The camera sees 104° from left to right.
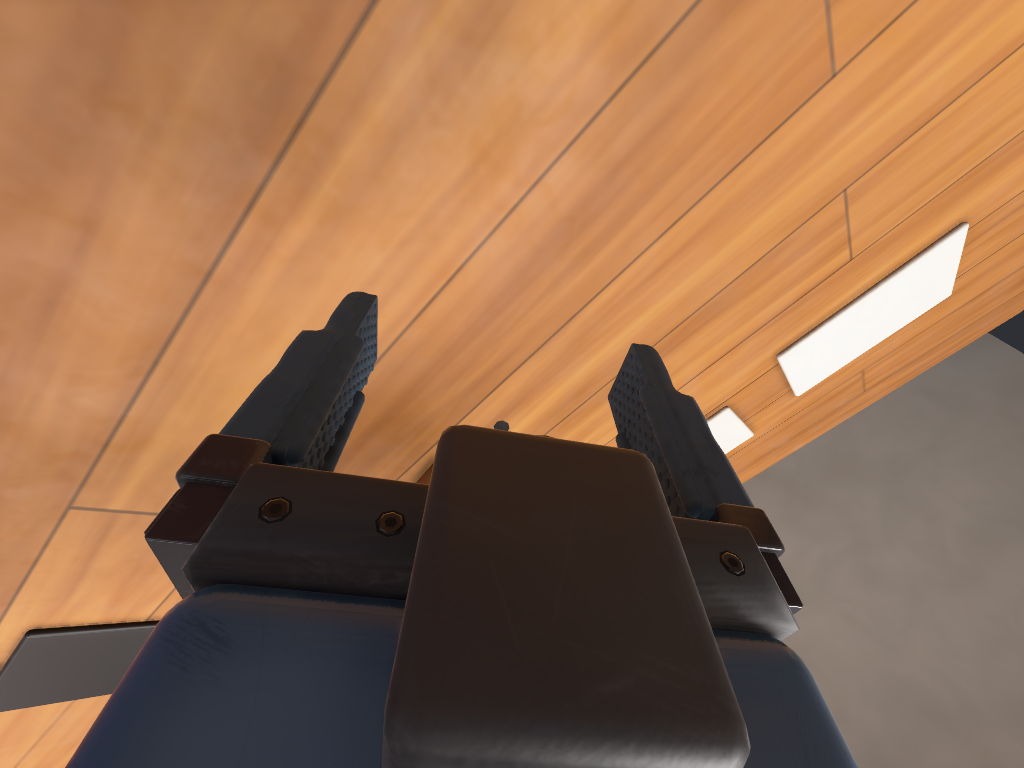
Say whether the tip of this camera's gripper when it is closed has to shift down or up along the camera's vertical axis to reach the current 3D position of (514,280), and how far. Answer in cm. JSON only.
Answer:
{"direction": "up", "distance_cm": 6.1}

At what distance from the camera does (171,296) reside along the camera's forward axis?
0.721 ft

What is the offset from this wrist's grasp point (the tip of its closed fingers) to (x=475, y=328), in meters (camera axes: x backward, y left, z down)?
(-0.151, 0.024, -0.029)

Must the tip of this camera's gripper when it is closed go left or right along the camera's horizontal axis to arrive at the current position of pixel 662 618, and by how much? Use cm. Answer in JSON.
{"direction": "right", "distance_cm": 1.9}

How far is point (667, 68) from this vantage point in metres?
0.222

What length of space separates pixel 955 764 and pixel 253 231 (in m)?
3.930

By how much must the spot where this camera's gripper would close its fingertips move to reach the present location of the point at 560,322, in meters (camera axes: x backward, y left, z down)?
(-0.178, -0.044, -0.038)

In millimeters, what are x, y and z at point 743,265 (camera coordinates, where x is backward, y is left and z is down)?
(-362, -207, -106)

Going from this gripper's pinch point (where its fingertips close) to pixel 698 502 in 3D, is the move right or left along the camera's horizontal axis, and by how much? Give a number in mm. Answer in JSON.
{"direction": "right", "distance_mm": 49}

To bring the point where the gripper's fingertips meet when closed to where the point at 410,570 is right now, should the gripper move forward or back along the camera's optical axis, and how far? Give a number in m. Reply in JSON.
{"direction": "back", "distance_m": 0.097}

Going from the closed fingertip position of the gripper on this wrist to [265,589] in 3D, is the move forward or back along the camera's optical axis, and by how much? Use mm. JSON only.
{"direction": "back", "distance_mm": 102}

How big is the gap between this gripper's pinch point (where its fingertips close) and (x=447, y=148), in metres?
0.128

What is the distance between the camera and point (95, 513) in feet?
1.027

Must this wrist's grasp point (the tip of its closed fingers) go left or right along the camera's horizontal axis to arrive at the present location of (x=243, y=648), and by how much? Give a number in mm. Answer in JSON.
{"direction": "left", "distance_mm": 29}

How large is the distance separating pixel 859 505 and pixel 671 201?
3564 millimetres

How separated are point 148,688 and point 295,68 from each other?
0.217 m

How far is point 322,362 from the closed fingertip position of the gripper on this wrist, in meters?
0.069

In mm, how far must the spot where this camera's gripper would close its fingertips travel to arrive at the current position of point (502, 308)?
153

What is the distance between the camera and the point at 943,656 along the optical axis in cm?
237.6

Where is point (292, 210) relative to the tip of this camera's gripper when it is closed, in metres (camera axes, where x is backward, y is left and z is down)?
(-0.052, 0.110, -0.077)
